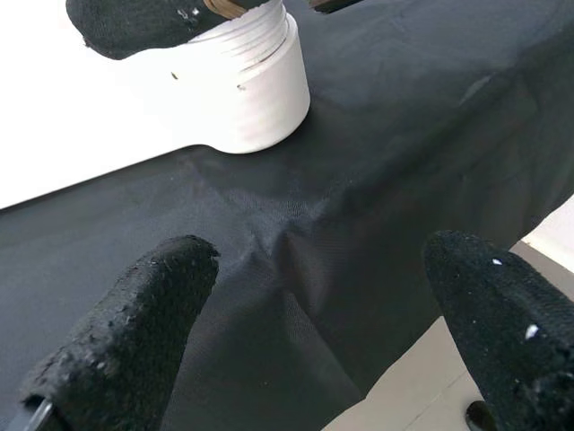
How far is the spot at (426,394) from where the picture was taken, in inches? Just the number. 28.7
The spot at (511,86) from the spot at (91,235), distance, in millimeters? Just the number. 269
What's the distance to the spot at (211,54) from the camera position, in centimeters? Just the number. 15.7
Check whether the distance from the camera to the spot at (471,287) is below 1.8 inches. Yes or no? No
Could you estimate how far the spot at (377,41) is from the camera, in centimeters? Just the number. 25.2
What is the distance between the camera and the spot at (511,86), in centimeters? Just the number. 22.8
